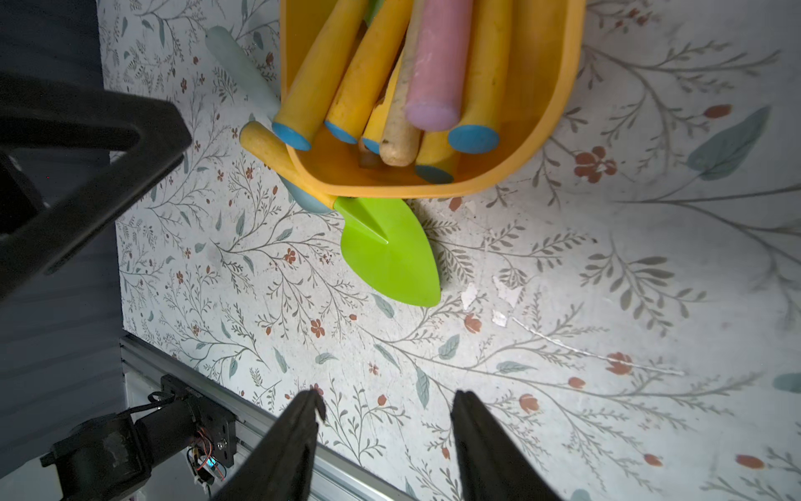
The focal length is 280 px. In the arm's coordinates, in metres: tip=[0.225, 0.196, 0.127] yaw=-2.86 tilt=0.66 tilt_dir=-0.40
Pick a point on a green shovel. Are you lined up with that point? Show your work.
Green shovel: at (388, 253)
Where the gripper would land if lowered straight down: (479, 312)
Offset right in the picture ≈ -0.073 m
Offset up in the picture ≈ 0.036 m
Picture right, in the arm's axes = (cos(yaw), sin(yaw)) = (cos(-2.86), sin(-2.86)) = (-0.961, -0.278)
Picture up, in the arm's axes = (-sin(yaw), cos(yaw)) = (0.278, -0.961)
Move = offset right × picture right + offset up × picture up = -0.073 × (-0.961, -0.278) + 0.036 × (0.278, -0.961) = (0.080, -0.014) m
New position = tip + move = (0.225, 0.196) + (0.080, -0.014) = (0.305, 0.182) m
Length of the move = √(0.080² + (-0.014)²) = 0.081 m
Lined up (within 0.02 m)? 0.081 ≥ 0.02, so no
